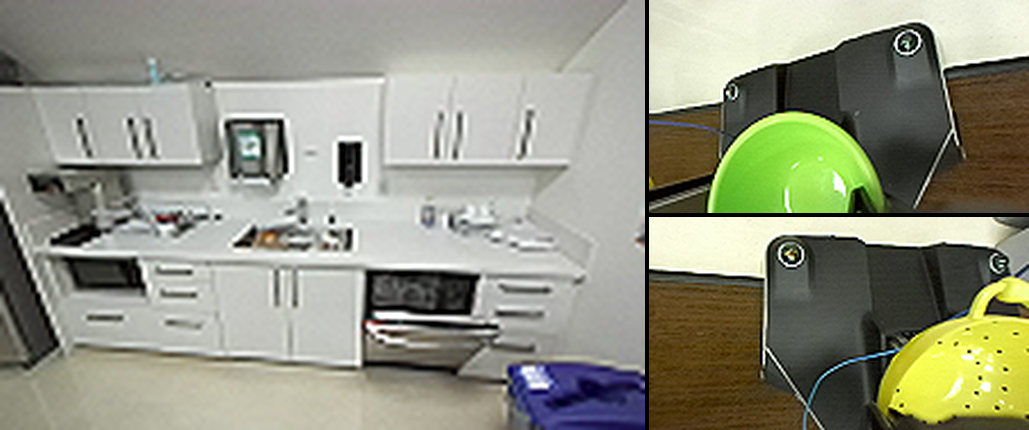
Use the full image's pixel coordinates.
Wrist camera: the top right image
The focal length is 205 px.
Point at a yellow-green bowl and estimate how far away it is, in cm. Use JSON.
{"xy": [790, 171], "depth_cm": 17.4}
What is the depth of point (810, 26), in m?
0.837
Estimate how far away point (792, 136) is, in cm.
16.6
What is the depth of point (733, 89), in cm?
65.9
